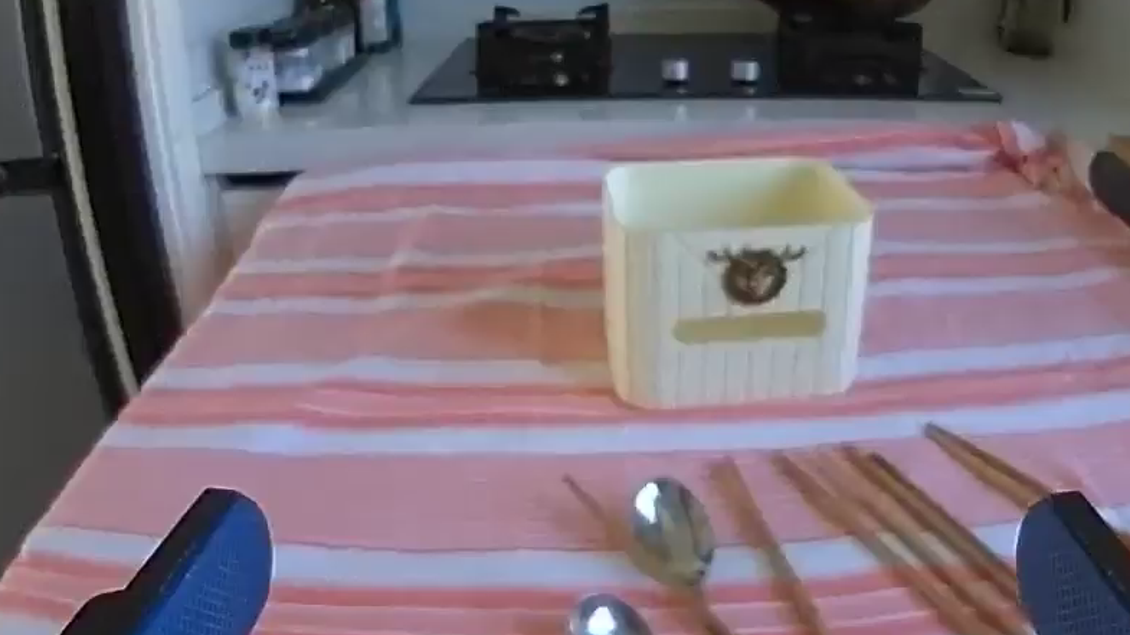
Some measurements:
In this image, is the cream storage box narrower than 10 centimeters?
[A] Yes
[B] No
B
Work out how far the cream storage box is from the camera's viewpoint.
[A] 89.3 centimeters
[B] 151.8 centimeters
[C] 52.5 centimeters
C
